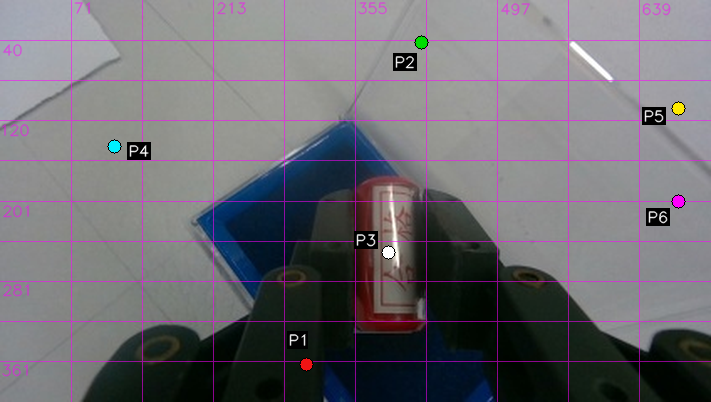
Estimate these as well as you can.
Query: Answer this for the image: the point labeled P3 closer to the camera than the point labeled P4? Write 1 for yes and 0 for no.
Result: 1
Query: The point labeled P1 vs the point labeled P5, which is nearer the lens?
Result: point labeled P1
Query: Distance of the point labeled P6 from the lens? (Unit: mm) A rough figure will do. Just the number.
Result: 200
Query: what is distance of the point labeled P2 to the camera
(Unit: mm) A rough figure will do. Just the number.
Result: 214
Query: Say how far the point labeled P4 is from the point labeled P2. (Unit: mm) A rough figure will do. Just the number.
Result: 173
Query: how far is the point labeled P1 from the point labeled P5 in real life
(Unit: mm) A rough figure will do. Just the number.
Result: 276
